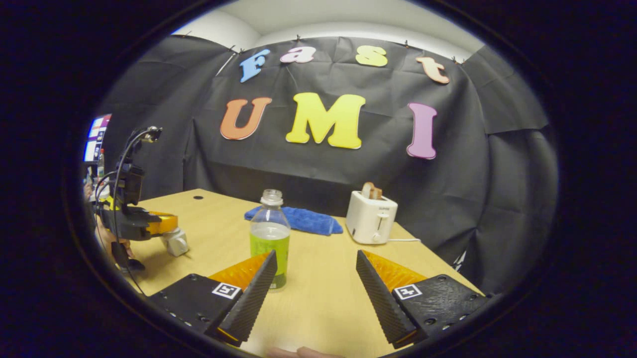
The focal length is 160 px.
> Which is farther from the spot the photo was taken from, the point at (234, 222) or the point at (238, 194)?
point at (238, 194)
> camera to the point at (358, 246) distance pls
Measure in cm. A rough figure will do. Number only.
44
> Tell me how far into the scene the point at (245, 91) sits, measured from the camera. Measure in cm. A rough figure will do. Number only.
77
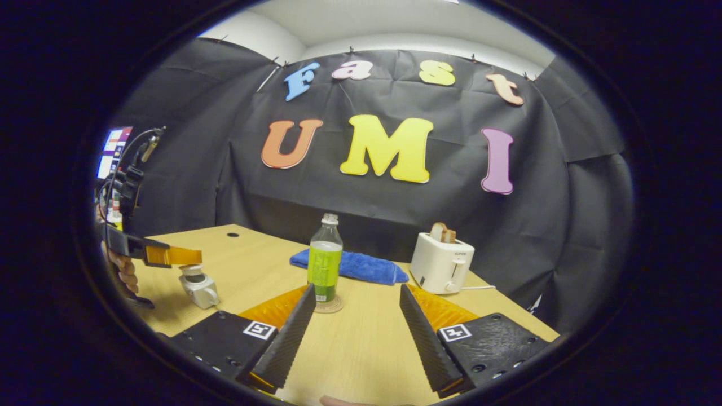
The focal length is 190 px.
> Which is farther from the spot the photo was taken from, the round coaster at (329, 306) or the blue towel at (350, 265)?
blue towel
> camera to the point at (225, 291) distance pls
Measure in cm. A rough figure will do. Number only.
25
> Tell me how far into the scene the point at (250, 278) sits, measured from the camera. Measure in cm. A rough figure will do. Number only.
34
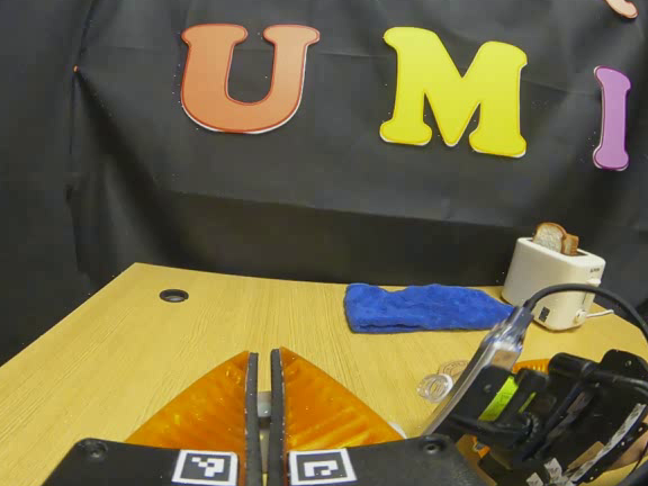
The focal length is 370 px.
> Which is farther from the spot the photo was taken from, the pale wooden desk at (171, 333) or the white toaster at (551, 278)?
white toaster
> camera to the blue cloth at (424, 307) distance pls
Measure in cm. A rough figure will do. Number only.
61
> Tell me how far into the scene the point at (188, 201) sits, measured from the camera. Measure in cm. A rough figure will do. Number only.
70
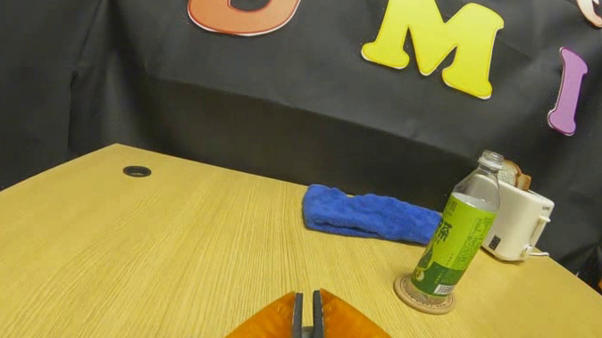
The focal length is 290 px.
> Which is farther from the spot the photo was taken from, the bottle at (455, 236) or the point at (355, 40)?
point at (355, 40)
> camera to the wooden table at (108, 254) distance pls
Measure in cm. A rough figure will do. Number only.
22
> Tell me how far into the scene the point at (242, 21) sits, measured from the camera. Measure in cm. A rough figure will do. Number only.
55
